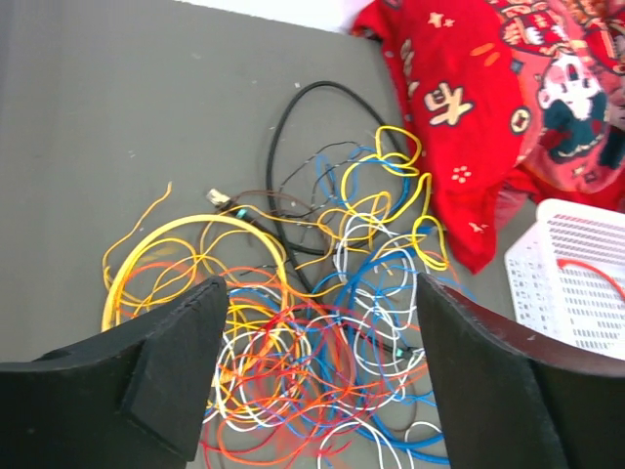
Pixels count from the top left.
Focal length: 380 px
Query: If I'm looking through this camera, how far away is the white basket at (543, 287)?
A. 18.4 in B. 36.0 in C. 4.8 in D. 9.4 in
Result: A.
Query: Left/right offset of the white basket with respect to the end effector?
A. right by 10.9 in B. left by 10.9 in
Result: A.
